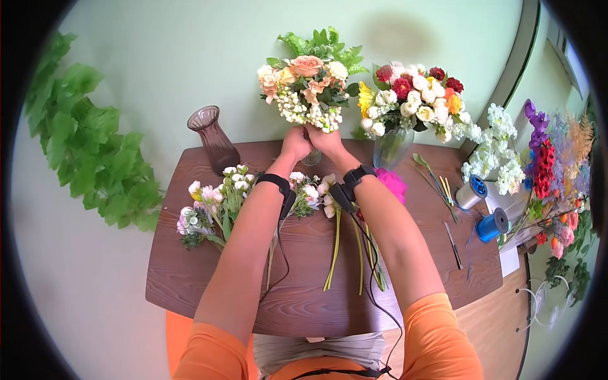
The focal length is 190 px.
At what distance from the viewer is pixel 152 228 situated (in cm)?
52.3

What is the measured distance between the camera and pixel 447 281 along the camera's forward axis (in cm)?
39.7

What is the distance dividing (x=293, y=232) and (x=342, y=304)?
22.1 centimetres

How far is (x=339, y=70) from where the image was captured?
316 millimetres

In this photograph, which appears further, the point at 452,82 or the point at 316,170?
the point at 316,170

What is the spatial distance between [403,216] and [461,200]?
17.59 inches

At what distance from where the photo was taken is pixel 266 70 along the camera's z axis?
357 mm

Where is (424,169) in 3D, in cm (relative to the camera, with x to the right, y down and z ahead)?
(40.2, -6.4, 58.7)

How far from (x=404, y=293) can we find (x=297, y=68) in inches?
16.82

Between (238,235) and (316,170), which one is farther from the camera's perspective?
(316,170)

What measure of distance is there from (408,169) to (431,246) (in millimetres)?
263

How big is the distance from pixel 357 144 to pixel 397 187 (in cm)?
26.8

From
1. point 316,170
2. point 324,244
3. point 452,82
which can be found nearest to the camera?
point 452,82

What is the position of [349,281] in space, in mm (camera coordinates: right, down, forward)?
(95, 223, 417)

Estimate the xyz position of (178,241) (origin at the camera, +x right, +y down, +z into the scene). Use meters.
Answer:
(-0.389, 0.159, 0.469)

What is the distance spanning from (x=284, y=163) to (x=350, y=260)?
27.5 cm

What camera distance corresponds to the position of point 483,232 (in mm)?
447

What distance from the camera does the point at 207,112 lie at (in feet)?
1.496

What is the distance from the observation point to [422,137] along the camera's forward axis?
0.639 m

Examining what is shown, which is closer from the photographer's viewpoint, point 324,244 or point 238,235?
point 238,235

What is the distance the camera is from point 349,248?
46.3 centimetres

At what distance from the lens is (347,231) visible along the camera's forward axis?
48.1 cm

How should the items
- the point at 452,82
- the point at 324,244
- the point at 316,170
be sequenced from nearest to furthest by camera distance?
the point at 452,82, the point at 324,244, the point at 316,170
